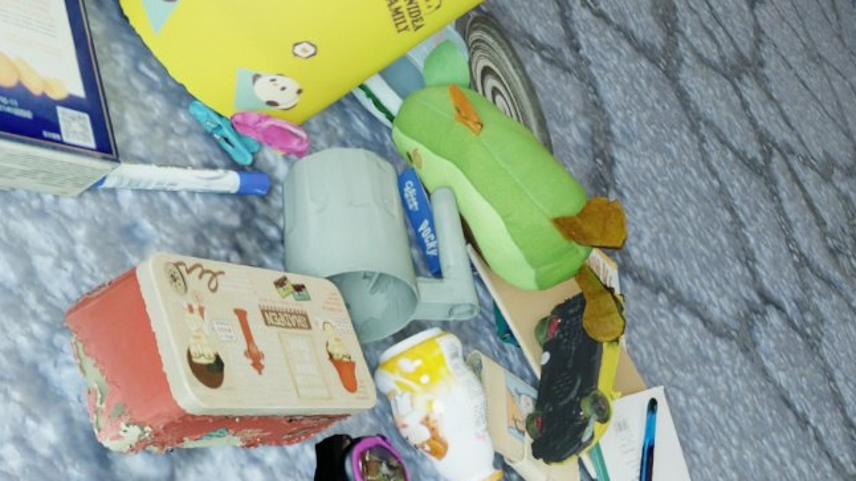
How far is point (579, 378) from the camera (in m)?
0.885
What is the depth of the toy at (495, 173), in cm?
87.7
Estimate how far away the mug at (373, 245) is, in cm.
79.4
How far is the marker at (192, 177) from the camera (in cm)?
73.9
